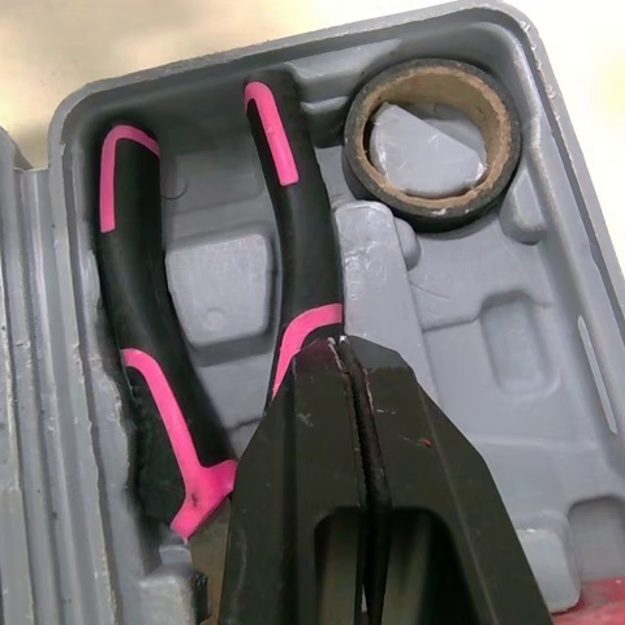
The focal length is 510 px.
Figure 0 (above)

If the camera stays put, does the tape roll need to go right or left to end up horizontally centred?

left

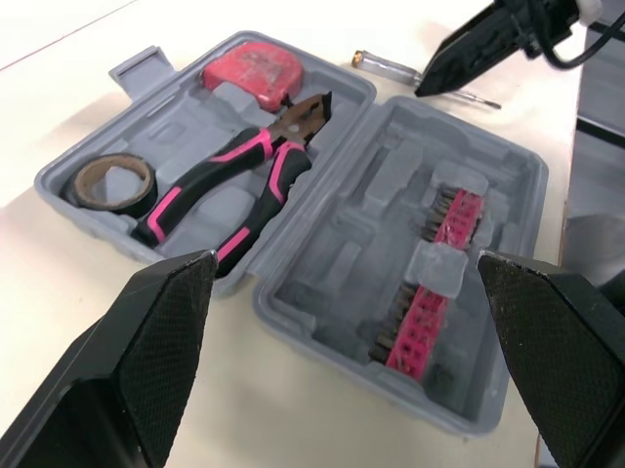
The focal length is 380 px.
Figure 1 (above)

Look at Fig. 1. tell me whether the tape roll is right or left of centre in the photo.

left

